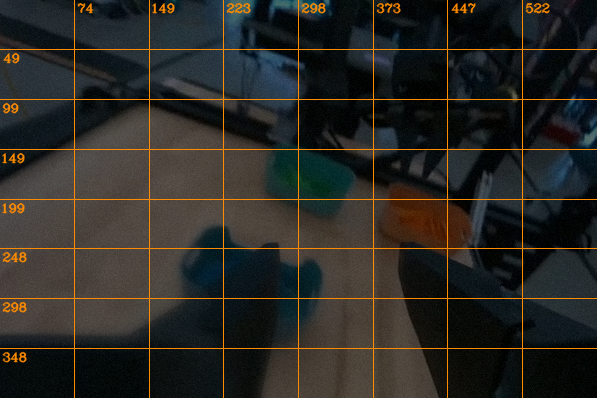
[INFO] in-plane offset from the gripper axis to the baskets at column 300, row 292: 17 mm to the left; 213 mm down
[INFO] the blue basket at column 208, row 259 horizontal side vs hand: Left
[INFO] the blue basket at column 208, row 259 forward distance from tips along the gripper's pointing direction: 298 mm
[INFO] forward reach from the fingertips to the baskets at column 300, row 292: 298 mm
